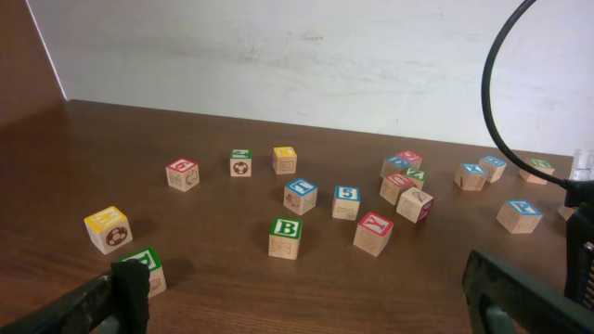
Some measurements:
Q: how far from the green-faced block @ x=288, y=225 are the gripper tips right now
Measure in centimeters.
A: 22.5 cm
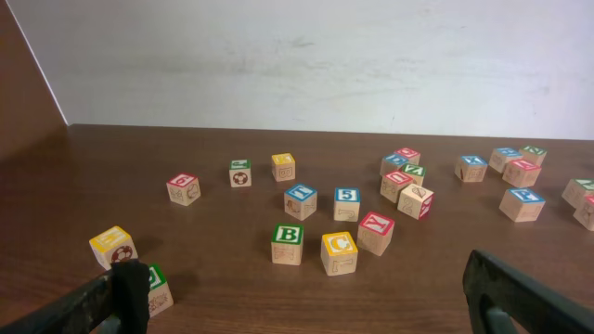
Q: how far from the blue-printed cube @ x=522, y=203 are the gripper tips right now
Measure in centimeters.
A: 38.6 cm
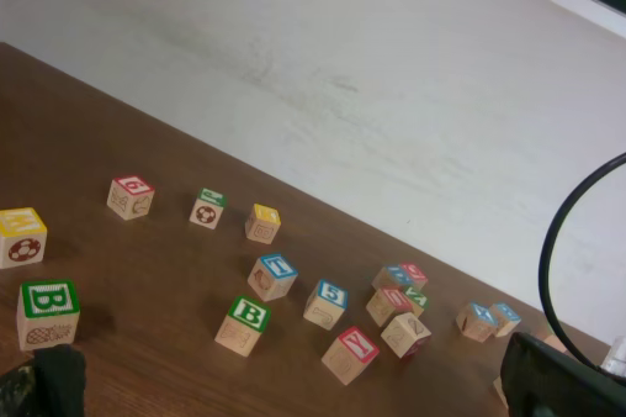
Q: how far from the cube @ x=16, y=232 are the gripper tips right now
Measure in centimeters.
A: 26.8 cm
